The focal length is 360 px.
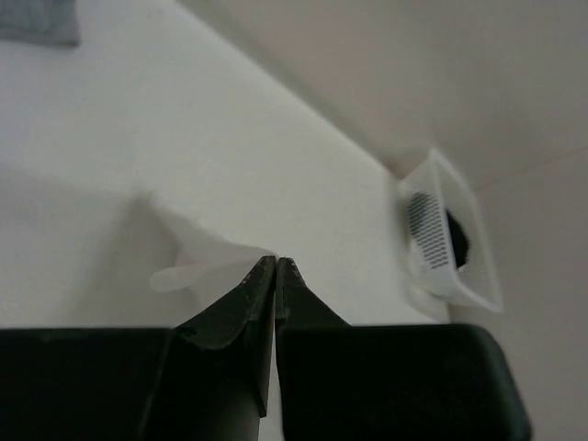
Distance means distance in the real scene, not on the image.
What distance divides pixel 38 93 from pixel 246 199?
25.5 cm

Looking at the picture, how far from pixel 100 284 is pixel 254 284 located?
0.270 meters

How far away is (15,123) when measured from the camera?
0.316 m

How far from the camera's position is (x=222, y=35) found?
1.878ft

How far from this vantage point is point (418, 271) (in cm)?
75.9

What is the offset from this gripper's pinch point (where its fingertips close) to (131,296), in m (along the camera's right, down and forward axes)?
(-0.143, 0.051, 0.191)

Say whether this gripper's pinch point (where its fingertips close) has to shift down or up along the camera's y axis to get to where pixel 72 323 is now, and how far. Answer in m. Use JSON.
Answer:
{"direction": "down", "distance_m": 0.066}

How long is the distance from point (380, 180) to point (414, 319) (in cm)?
31.0

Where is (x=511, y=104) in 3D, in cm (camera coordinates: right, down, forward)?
(44.5, -24.1, 70.3)

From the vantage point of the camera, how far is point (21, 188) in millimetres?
303

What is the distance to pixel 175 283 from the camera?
0.375 meters

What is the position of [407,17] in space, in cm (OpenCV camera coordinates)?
(19.1, -33.0, 56.3)

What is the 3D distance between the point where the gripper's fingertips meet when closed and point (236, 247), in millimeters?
308

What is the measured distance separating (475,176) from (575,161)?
206 millimetres

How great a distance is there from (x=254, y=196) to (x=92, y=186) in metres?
0.213

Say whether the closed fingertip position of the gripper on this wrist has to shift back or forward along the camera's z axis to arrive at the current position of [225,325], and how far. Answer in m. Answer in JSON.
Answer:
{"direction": "back", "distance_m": 0.071}

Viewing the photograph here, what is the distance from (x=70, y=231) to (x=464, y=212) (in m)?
0.916

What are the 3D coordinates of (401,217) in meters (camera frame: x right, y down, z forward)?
(0.266, -0.019, 0.829)

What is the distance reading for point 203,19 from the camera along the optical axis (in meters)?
0.551

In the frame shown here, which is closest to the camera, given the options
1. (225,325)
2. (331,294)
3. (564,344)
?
(225,325)

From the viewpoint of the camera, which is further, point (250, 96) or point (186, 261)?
point (250, 96)

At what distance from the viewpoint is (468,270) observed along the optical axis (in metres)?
0.885

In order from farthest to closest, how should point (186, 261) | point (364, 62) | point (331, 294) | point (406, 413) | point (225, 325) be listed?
1. point (364, 62)
2. point (331, 294)
3. point (186, 261)
4. point (225, 325)
5. point (406, 413)

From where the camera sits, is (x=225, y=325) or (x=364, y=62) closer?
(x=225, y=325)

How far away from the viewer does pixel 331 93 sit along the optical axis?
703 mm

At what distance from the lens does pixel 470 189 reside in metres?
0.959

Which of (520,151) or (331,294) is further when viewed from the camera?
(520,151)
